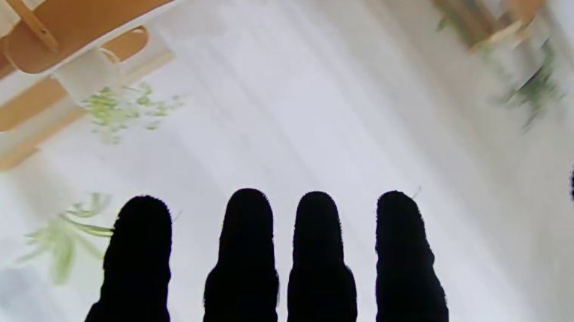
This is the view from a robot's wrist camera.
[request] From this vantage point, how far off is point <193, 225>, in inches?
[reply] Looks like 14.1 inches.
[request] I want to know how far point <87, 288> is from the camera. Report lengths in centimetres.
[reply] 34.1 centimetres, roughly.
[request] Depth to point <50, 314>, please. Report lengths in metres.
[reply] 0.337 metres from the camera.
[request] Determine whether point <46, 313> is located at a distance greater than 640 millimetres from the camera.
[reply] No.
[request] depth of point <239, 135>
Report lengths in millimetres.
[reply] Maybe 375 millimetres.
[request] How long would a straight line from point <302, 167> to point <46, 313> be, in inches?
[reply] Around 9.0 inches, point to point.
